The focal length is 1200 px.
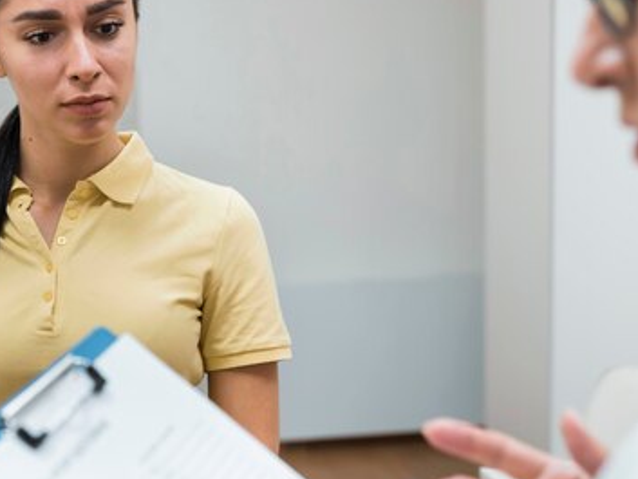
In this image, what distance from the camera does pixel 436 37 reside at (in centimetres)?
472

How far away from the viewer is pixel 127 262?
55.5 inches

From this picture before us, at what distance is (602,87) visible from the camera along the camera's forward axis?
641 mm

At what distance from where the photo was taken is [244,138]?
459 cm

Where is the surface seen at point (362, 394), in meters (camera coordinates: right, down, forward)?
(0.17, 0.62, 4.81)

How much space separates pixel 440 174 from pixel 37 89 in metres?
3.44

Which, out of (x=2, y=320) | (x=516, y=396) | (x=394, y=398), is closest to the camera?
(x=2, y=320)

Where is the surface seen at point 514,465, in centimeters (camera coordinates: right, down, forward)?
(13, 16, 83)

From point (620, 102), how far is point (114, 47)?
919 millimetres

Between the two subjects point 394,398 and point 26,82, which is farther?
point 394,398

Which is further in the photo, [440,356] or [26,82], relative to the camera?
[440,356]

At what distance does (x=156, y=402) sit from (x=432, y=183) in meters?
3.82

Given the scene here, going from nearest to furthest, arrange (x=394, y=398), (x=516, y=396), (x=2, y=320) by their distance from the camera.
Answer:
(x=2, y=320), (x=516, y=396), (x=394, y=398)

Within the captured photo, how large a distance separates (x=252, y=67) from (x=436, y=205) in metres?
0.92

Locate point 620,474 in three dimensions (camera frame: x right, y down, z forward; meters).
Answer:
(0.14, 0.11, 0.56)

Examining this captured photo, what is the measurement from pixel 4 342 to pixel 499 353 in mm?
3004

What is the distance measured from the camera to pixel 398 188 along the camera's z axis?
475 cm

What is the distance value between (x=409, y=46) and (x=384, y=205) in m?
0.62

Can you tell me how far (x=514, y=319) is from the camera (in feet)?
13.3

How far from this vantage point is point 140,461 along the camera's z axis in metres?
0.95

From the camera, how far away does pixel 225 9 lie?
4538mm

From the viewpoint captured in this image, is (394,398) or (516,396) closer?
(516,396)

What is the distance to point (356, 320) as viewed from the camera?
4.79 m
